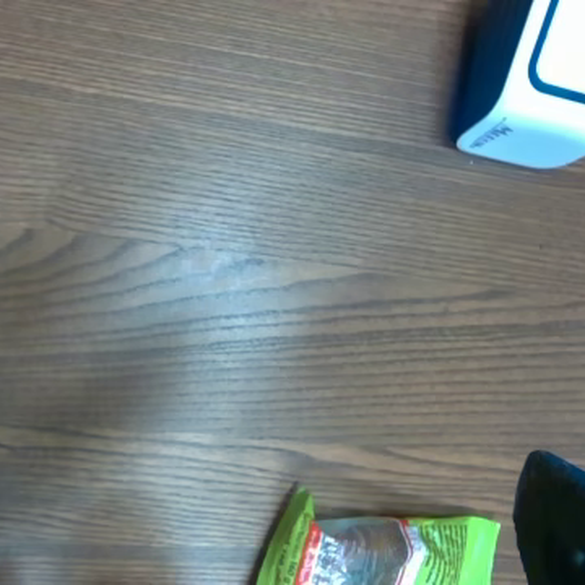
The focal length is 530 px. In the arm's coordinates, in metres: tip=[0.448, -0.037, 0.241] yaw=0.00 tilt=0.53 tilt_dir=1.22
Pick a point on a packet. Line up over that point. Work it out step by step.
Packet: pixel (355, 551)
Going straight down, the gripper lands at: (151, 359)
Offset right in the image ≈ 0.140 m
Offset up in the image ≈ -0.133 m
Image right, in the arm's axes = (cos(yaw), sin(yaw)) = (cos(0.00), sin(0.00)) = (1.000, 0.000)
Image up, in the arm's axes = (-sin(yaw), cos(yaw)) = (0.000, 1.000)
Move = offset right × image right + offset up × image up = 0.140 × (1.000, 0.000) + (-0.133) × (0.000, 1.000) = (0.140, -0.133) m
Target = tip + move = (0.448, -0.037) + (0.140, -0.133) = (0.588, -0.170) m
Distance to move = √(0.140² + (-0.133)²) = 0.193 m
Lined up to begin with (within 0.02 m)? 0.193 ≥ 0.02, so no
